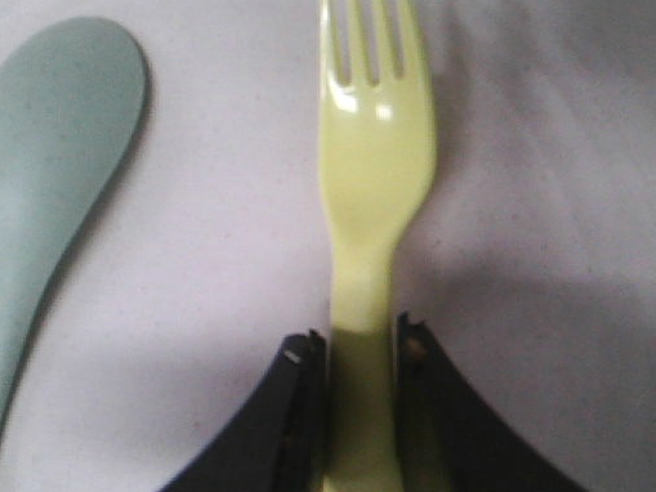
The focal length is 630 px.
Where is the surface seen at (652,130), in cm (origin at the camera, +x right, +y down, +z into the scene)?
(6.1, -2.2, 11.8)

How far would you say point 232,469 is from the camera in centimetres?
7.5

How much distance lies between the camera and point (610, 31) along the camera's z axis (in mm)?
117

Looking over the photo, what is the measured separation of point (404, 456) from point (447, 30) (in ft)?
0.285

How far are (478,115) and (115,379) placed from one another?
0.099 meters

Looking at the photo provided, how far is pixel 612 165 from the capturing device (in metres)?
0.126

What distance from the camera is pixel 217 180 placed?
14.2cm

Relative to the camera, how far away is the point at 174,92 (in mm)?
143

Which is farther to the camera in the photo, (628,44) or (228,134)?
(228,134)

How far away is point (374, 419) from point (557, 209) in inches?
2.32

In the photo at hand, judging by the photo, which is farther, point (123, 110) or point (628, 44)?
point (123, 110)

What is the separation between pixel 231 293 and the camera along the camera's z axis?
0.142 metres

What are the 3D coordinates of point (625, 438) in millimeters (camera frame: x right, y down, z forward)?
(58, 38, 126)

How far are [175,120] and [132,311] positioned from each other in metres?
0.044

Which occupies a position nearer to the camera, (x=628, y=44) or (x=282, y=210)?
(x=628, y=44)

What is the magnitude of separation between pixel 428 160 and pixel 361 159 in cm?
1.4

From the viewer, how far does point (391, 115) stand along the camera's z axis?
0.125 meters

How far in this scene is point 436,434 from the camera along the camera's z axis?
8.0 centimetres

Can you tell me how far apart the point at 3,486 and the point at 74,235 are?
0.191 feet

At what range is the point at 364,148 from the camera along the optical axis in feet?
0.414

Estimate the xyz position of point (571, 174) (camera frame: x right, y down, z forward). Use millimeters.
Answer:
(52, -15, 133)
